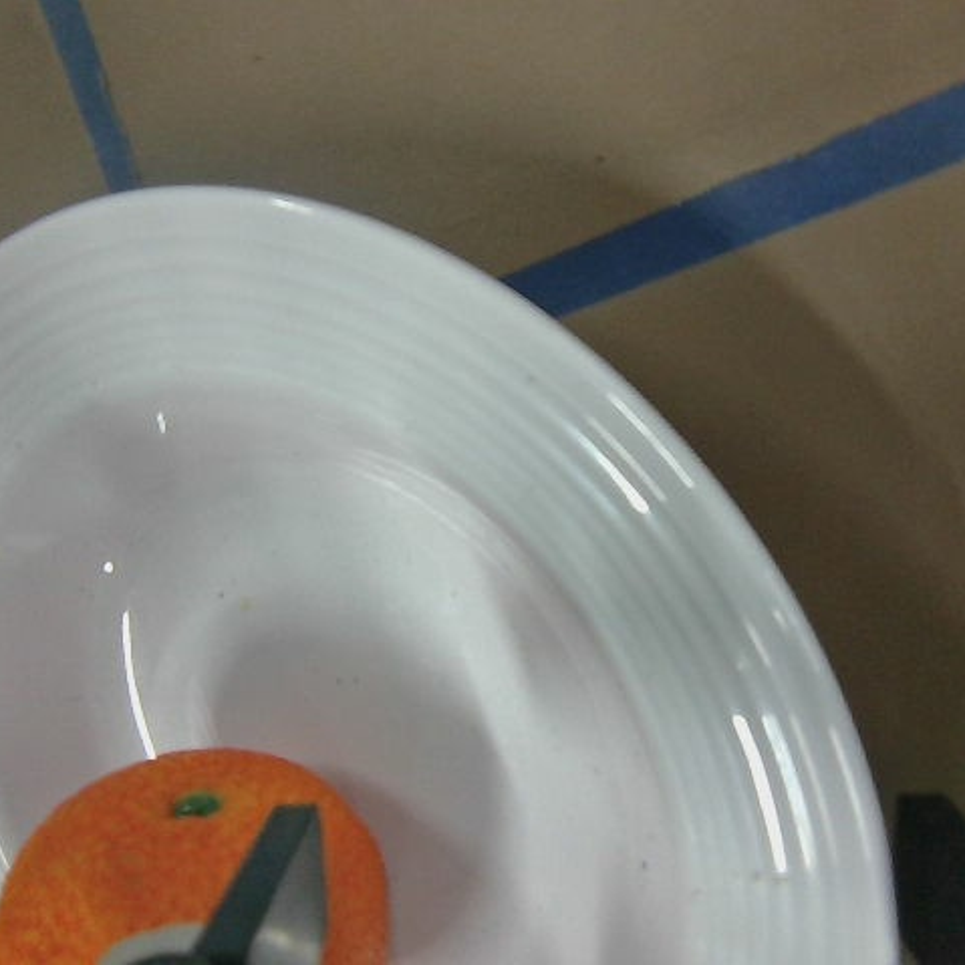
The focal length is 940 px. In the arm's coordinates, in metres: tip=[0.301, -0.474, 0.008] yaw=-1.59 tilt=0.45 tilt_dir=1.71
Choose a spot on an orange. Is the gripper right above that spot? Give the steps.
Orange: pixel (119, 865)
Spot straight below the gripper: (606, 813)
Gap right in the image ≈ -0.069 m
Gap up in the image ≈ -0.002 m
Image right, in the arm's axes = (cos(yaw), sin(yaw)) = (cos(-1.59), sin(-1.59)) = (-0.019, -1.000)
Image up, in the arm's axes = (-sin(yaw), cos(yaw)) = (1.000, -0.019)
Move = gap right * image right + gap up * image up = -0.069 * (-0.019, -1.000) + (-0.002) * (1.000, -0.019) = (-0.001, 0.069) m
New position = tip + move = (0.301, -0.474) + (-0.001, 0.069) = (0.300, -0.405) m
Distance to move = sqrt((-0.001)^2 + 0.069^2) = 0.069 m
Lined up (within 0.02 m)? 0.069 >= 0.02, so no
